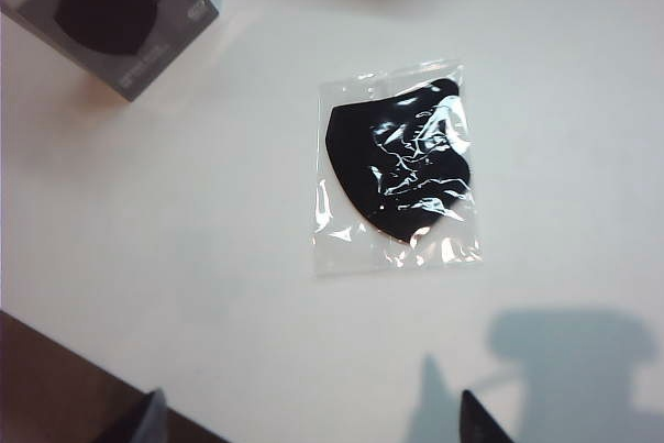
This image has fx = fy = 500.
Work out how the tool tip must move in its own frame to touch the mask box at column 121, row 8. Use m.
Left by 0.187 meters, up by 0.008 meters, forward by 0.357 meters
